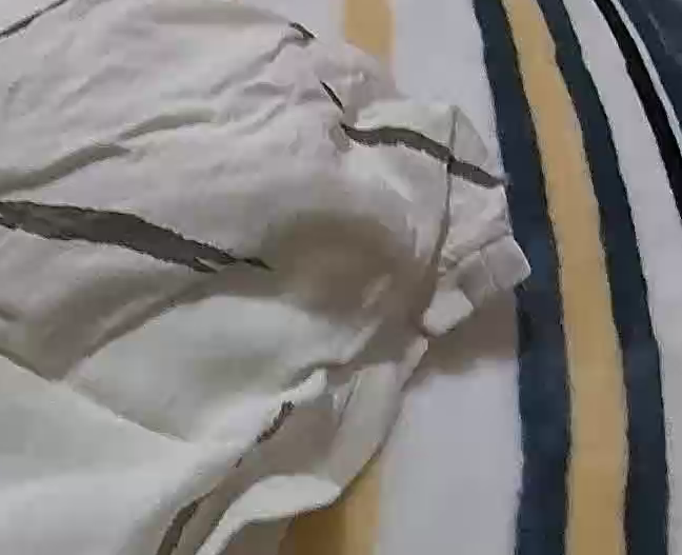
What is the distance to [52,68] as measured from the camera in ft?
0.621

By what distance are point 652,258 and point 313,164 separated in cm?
16.1

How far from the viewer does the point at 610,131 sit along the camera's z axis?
30.0cm

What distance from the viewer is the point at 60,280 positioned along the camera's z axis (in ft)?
0.532

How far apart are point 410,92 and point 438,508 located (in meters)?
0.182

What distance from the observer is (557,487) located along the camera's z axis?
0.199m

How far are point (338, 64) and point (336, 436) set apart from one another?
128 millimetres

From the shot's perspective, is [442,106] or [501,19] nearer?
[442,106]

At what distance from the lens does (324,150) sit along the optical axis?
0.193m

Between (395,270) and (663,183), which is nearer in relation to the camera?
(395,270)

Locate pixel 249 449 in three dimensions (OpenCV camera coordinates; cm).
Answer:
(-2.2, 4.2, 15.4)

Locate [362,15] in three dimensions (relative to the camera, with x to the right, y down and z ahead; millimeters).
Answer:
(18, -137, 319)

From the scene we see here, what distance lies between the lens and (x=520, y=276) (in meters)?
0.213

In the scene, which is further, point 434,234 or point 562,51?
point 562,51

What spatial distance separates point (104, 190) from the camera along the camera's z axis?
0.172m

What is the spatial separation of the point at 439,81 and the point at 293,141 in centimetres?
13.3

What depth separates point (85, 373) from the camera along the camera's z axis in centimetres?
16.0

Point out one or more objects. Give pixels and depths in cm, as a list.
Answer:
- blanket (652,384): 22.7 cm
